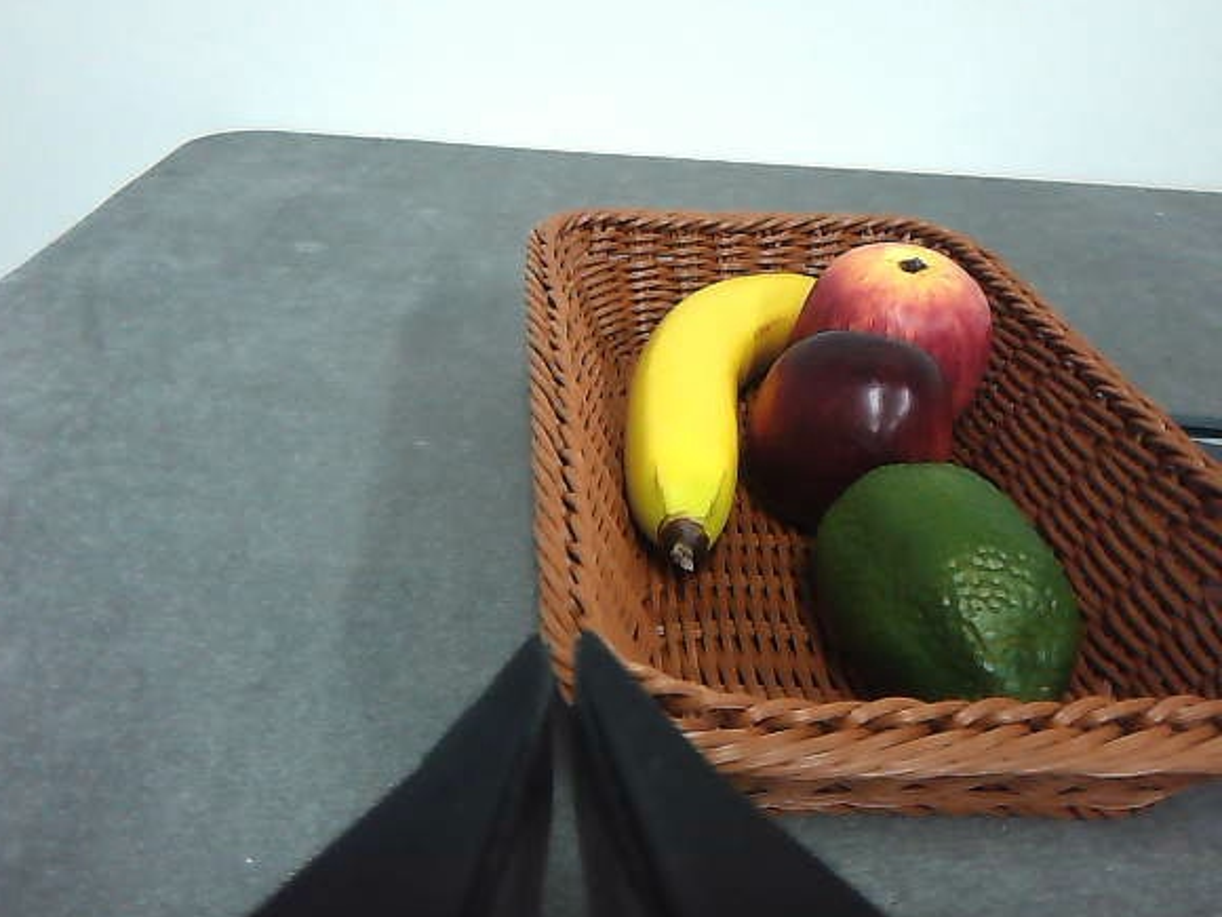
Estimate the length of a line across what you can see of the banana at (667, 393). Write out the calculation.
True size ≈ 4.3 cm
Edge pixels: (628, 379), (738, 420)
Size in the image = √((738 − 628)² + (420 − 379)²) = 117 px
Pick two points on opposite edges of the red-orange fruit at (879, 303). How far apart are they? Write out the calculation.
True size ≈ 6.5 cm
Edge pixels: (819, 276), (988, 353)
Size in the image = √((988 − 819)² + (353 − 276)²) = 186 px
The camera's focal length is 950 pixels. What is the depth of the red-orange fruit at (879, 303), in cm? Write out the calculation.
Distance = focal length × true size / size in the image = 950 × 6.5 / 186 = 33.2 cm
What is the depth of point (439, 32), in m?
0.661
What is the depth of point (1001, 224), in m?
0.616
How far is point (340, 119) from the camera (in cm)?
69.7
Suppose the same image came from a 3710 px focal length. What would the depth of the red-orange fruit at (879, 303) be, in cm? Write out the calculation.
Distance = focal length × true size / size in the image = 3710 × 6.5 / 186 = 129.7 cm
